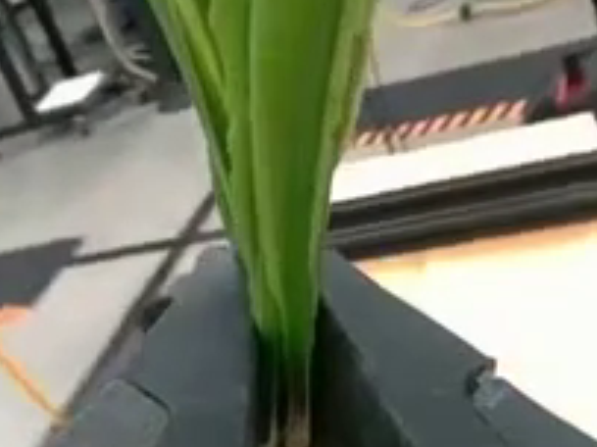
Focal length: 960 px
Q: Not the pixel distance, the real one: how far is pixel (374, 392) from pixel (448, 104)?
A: 3.20 m
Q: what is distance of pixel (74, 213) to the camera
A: 3.62 m
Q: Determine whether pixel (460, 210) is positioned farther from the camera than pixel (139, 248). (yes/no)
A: no
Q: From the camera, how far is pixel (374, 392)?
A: 0.08 m
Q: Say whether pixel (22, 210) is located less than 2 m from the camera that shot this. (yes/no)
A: no
